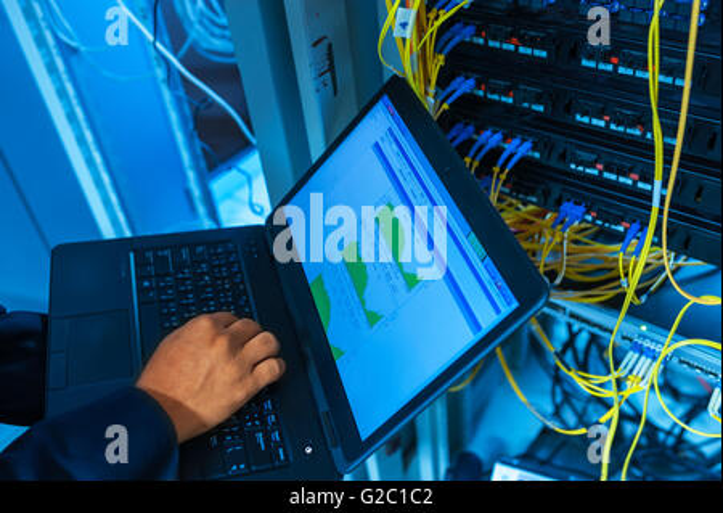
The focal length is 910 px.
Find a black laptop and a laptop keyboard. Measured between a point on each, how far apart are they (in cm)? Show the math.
Black laptop: pixel (322, 291), depth ≈ 86.0 cm
Laptop keyboard: pixel (209, 295), depth ≈ 92.6 cm
Difference in the image plane ≈ 11.7 cm
Depth difference = 92.6 - 86.0 = 6.6 cm
Total distance = √(difference in the image plane² + depth difference²) = √(11.7² + 6.6²) = 13.4 cm
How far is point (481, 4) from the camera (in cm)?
82.0
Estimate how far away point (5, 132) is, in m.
1.066
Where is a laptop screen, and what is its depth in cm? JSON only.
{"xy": [391, 267], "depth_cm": 76.3}
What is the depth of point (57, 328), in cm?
88.7
